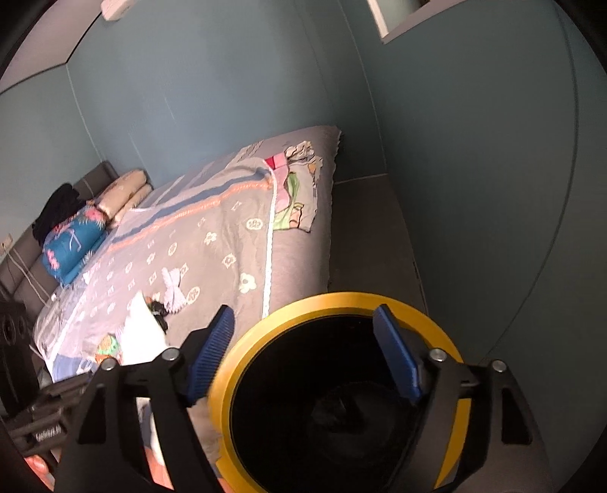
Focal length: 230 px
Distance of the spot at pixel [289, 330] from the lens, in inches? 11 inches
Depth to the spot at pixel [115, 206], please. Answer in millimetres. 1435 millimetres
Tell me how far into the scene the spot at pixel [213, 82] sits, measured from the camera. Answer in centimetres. 128 centimetres
